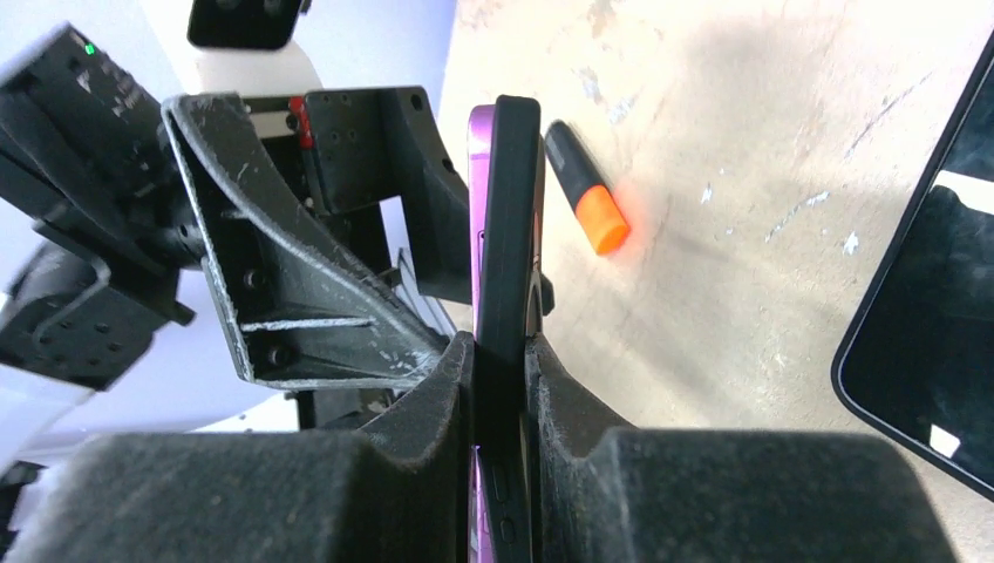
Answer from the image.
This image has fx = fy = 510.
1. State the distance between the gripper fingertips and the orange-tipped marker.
17.6 centimetres
